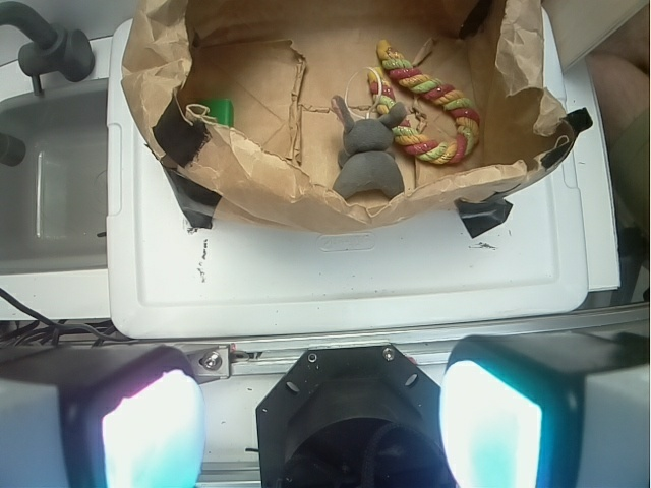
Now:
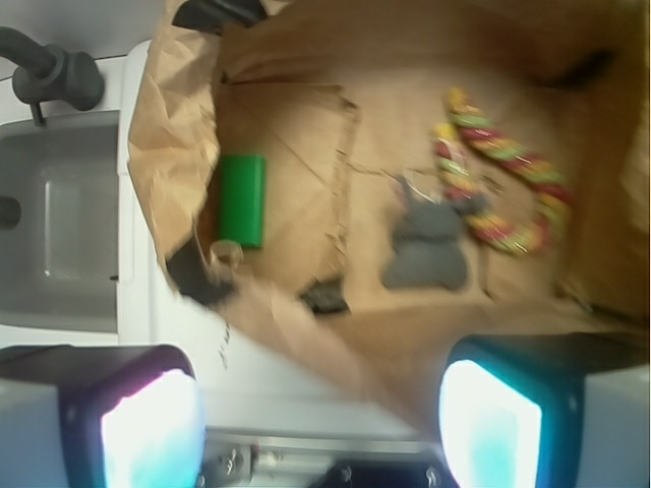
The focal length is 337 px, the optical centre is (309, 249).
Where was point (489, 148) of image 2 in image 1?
[412, 83]
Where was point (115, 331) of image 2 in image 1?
[104, 266]
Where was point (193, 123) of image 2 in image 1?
[173, 45]
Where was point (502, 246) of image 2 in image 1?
[429, 158]
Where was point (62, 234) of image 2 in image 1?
[55, 192]
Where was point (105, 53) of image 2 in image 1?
[96, 33]
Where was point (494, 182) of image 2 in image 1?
[420, 112]
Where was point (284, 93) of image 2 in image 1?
[246, 51]
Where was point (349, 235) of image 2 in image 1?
[303, 158]
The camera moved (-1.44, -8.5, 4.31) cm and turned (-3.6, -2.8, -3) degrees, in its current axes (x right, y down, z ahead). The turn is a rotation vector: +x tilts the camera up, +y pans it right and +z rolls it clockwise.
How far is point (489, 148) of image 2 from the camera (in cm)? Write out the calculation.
In image 1: (412, 83)
Lens distortion: small
With the camera's turn undone = (412, 83) rotated by (3.6, 2.8, 3) degrees = (444, 59)
Parallax in y = 59 - 148 = -89 px
Pixels from centre = 59 - 249 = -190 px
Depth = (focal length * move down - pixels from centre * move ahead) / parallax = (337 * (-8.5) - (-190) * 4.31) / (-89) = (-2864.5 - (-818.9)) / (-89) = -2045.6 / (-89) = 23.0 cm
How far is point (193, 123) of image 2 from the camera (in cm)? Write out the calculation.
In image 1: (173, 45)
Lens distortion: too large to triangulate
Depth by eye: about 15.1 cm
